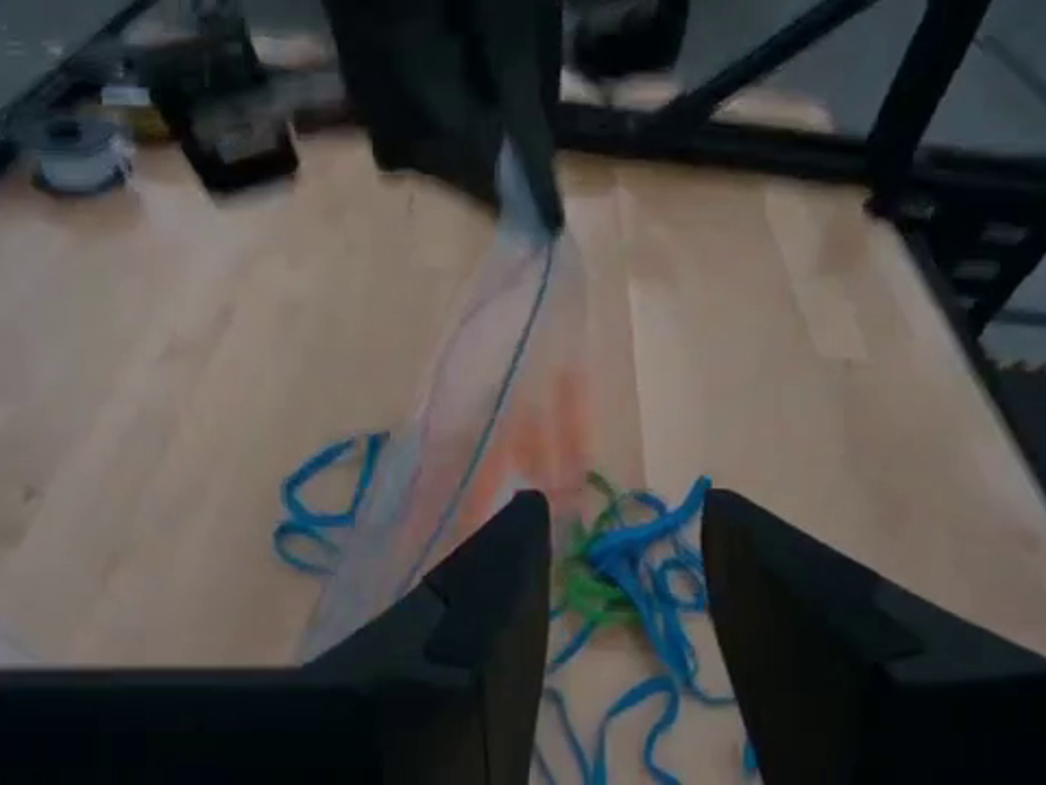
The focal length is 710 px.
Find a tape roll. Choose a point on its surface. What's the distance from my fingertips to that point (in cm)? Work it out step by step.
Where the fingertips would meet: at (634, 522), depth: about 11.0 cm
Tape roll: at (77, 149), depth: about 49.8 cm
Forward = object depth - fingertip depth = 49.8 - 11.0 = 38.8 cm
Right of the fingertips: about -36.1 cm
Down from the fingertips: about -19.7 cm
Straight-line distance = sqrt(forward^2 + right^2 + down^2) = sqrt(38.8^2 + (-36.1)^2 + (-19.7)^2) = 56.5 cm
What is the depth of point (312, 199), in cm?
54.5
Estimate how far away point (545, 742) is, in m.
0.294
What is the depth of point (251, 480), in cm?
36.4
